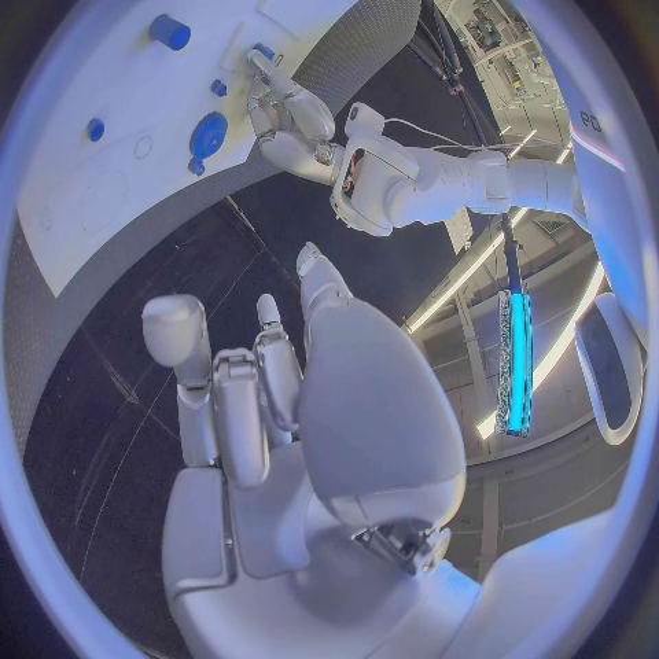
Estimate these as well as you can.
<question>Is the camera more than 2700 mm away from point (349, 265)?</question>
<answer>no</answer>
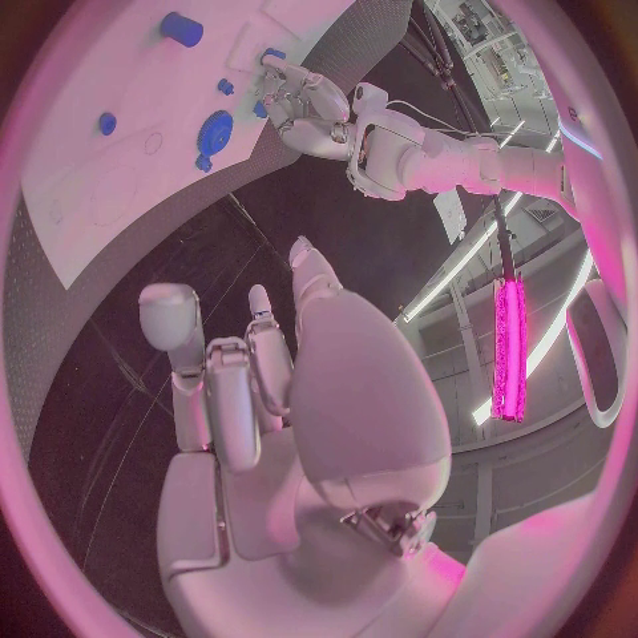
<question>Is the camera more than 660 mm away from point (379, 269)?</question>
<answer>yes</answer>
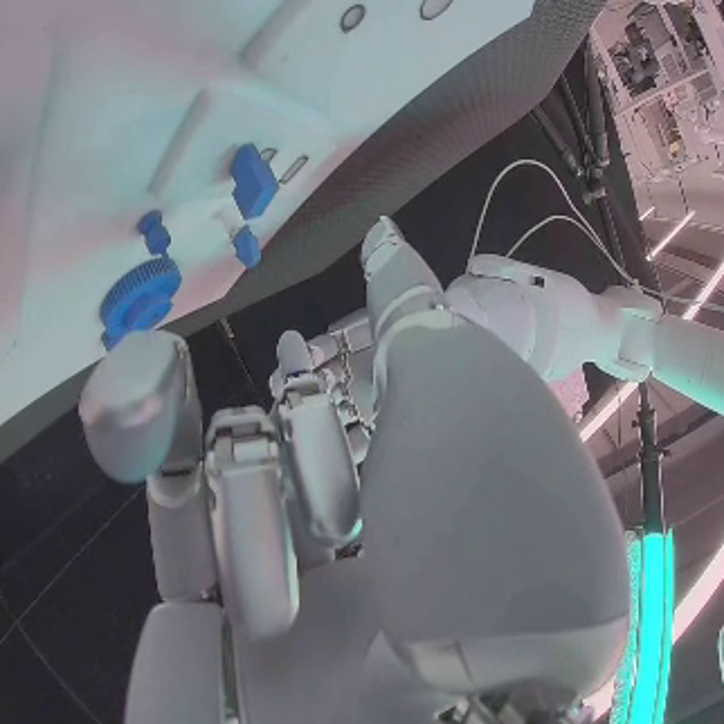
<question>Is the camera more than 200 mm away from point (412, 165)?</question>
<answer>yes</answer>
